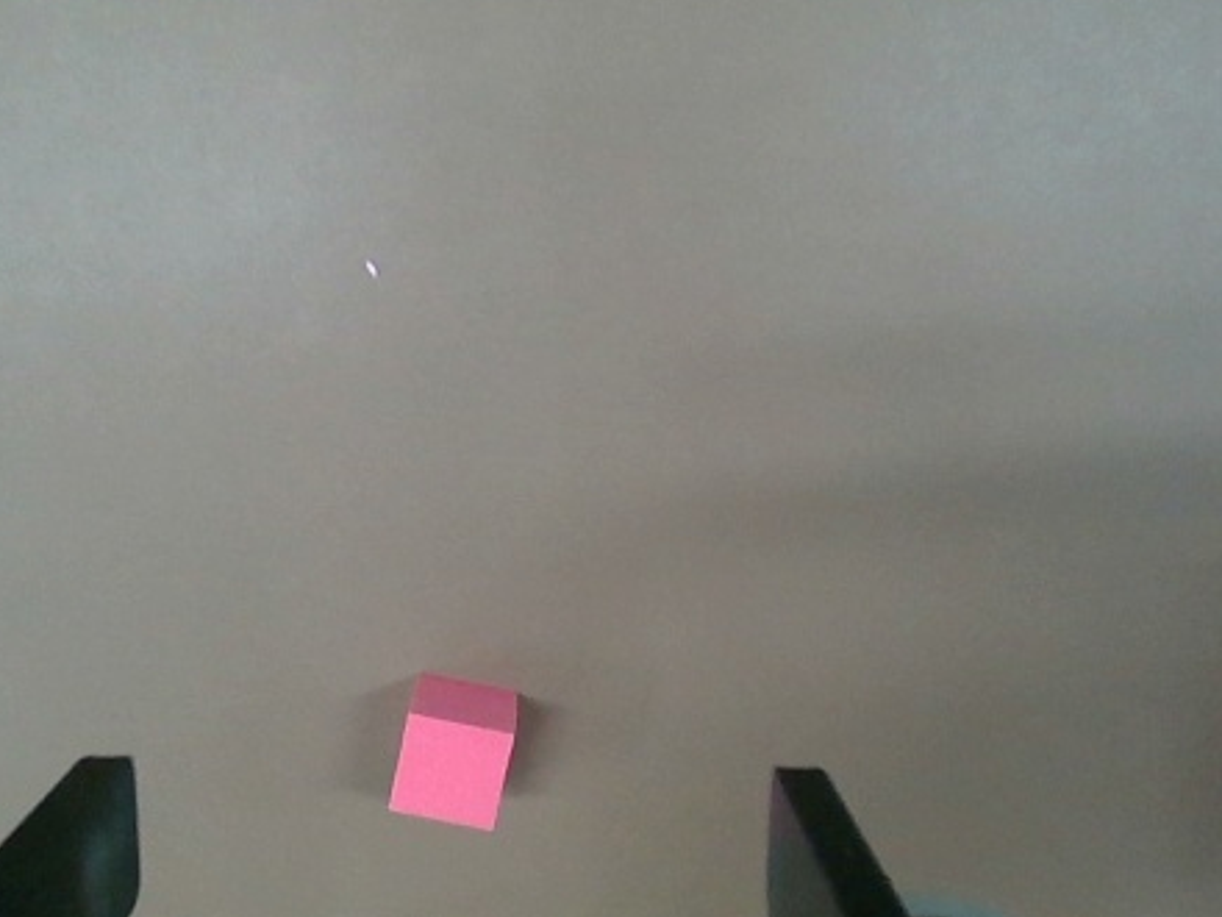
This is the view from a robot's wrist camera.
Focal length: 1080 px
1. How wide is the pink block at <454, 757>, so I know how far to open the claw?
5.7 cm
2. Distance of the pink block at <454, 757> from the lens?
60.2 cm
